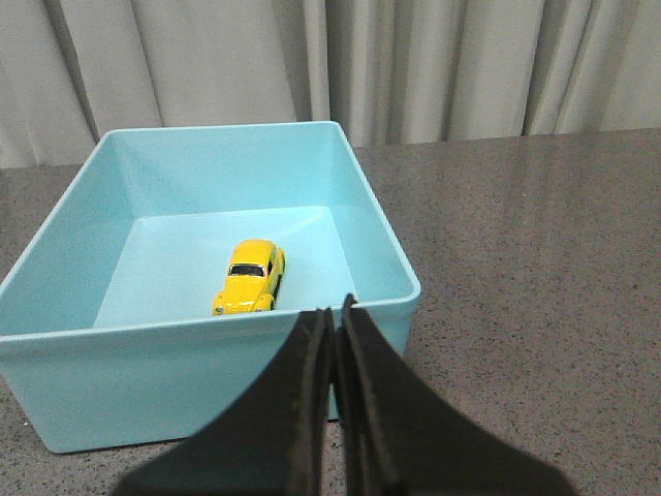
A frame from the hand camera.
Locate the beetle with one point.

<249, 275>

How much farther into the scene does point <190, 200> lie than the open box seen at <377, 221>?

approx. 19.3 centimeters

What's the camera depth reading for point <102, 297>?

approx. 43.8 centimeters

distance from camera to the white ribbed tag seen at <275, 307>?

I can't spot any white ribbed tag.

Judging from the image, how far is point <350, 235> from point <31, 370>?

approx. 27.1 centimeters

